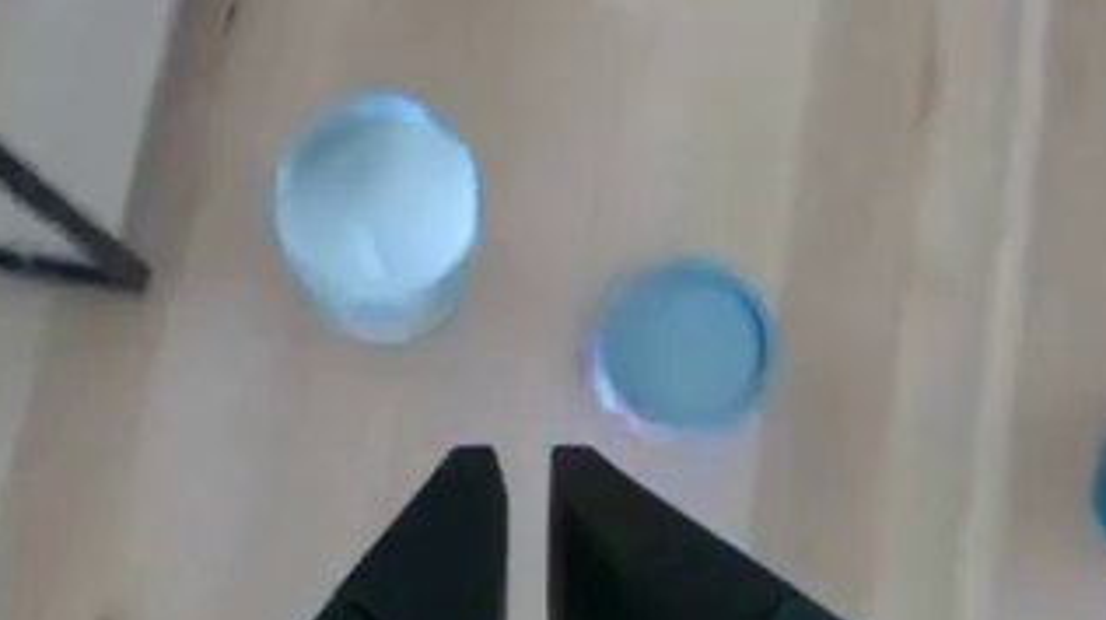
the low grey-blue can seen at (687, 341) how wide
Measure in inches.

It's about 2.6 inches across.

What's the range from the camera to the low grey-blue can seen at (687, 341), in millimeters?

Its depth is about 423 millimeters.

